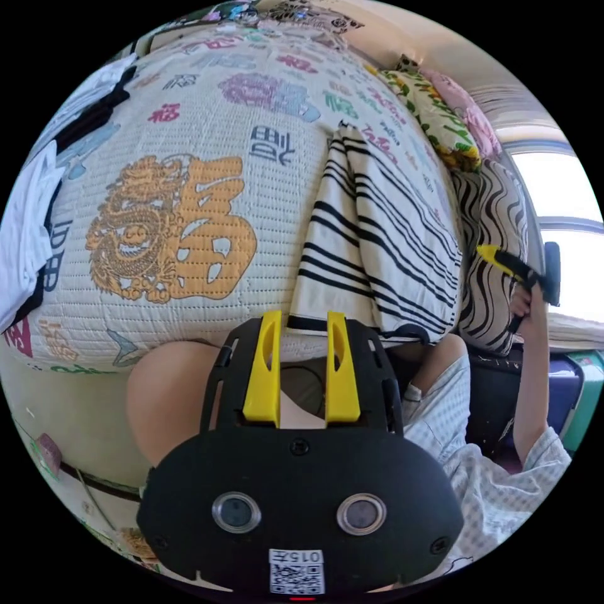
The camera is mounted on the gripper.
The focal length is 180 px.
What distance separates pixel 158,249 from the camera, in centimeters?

14.4 centimeters

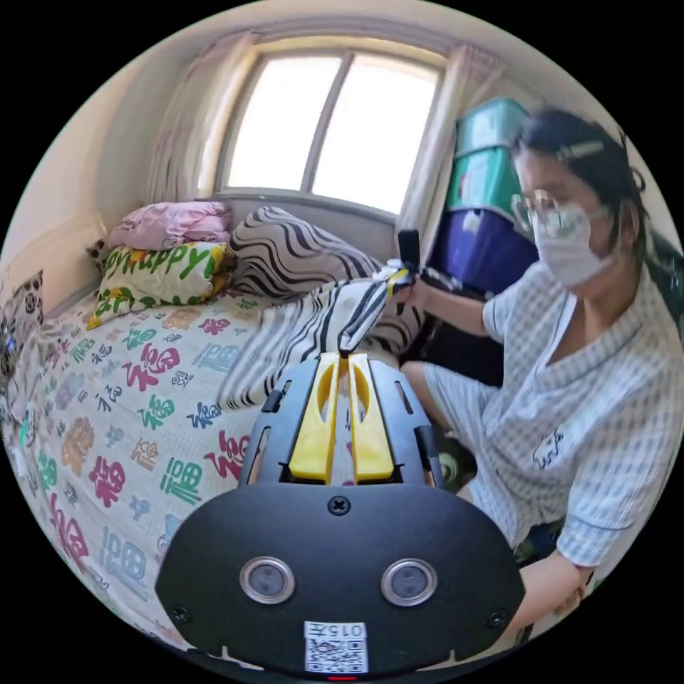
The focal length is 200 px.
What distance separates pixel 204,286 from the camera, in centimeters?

85.0 centimeters

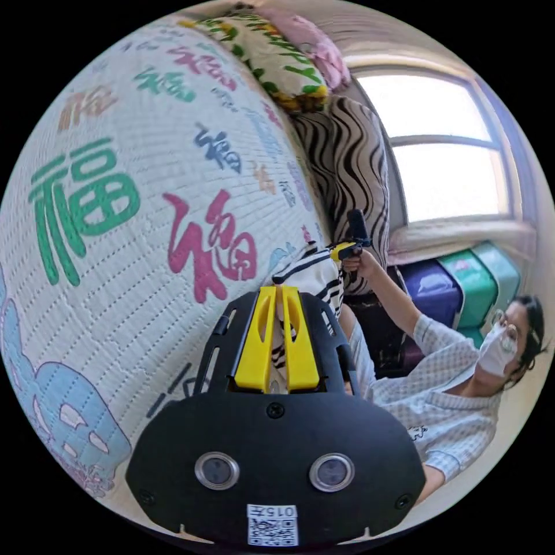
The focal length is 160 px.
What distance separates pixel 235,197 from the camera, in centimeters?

20.4 centimeters

